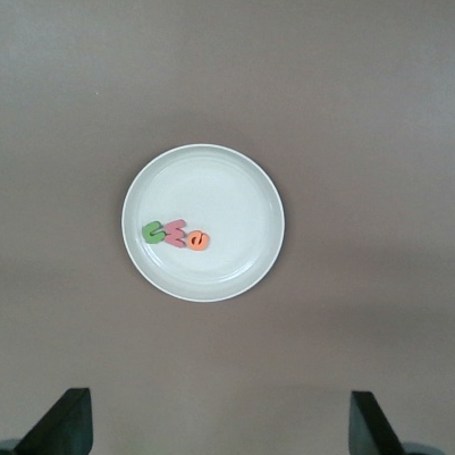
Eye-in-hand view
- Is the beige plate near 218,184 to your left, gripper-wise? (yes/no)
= yes
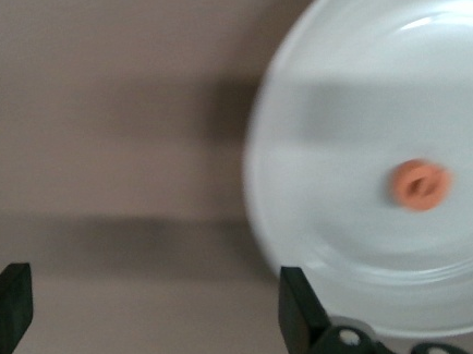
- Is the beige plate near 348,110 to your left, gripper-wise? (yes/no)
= no
